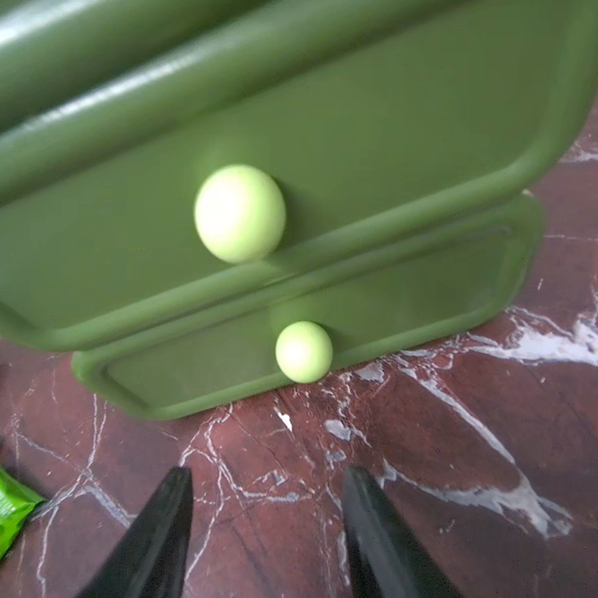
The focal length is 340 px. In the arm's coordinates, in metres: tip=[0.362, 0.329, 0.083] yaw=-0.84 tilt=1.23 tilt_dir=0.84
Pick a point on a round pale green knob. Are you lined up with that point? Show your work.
Round pale green knob: pixel (241, 215)
Going straight down, the gripper lands at: (312, 532)
Error right in the image ≈ 0.008 m, ignoring height (the point only appears left of the landing spot because of the viewpoint)
Error up in the image ≈ 0.044 m
Image right, in the arm's axes = (cos(yaw), sin(yaw)) = (cos(-0.84), sin(-0.84)) = (0.667, -0.745)
Image up, in the arm's axes = (-sin(yaw), cos(yaw)) = (0.745, 0.667)
Move = error right * image right + error up * image up = 0.008 * (0.667, -0.745) + 0.044 * (0.745, 0.667) = (0.038, 0.023) m
Goal = tip + move = (0.362, 0.329) + (0.038, 0.023) = (0.400, 0.352) m
Distance to move = sqrt(0.038^2 + 0.023^2) = 0.044 m
Lined up (within 0.02 m)? 0.044 >= 0.02, so no
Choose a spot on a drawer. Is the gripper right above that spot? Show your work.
Drawer: pixel (421, 289)
Going straight down, the gripper lands at: (312, 532)
Error right in the image ≈ 0.061 m
Error up in the image ≈ 0.069 m
Image right, in the arm's axes = (cos(yaw), sin(yaw)) = (cos(-0.84), sin(-0.84)) = (0.667, -0.745)
Image up, in the arm's axes = (-sin(yaw), cos(yaw)) = (0.745, 0.667)
Move = error right * image right + error up * image up = 0.061 * (0.667, -0.745) + 0.069 * (0.745, 0.667) = (0.092, 0.001) m
Goal = tip + move = (0.362, 0.329) + (0.092, 0.001) = (0.454, 0.330) m
Distance to move = sqrt(0.092^2 + 0.001^2) = 0.092 m
Lined up (within 0.02 m)? 0.092 >= 0.02, so no
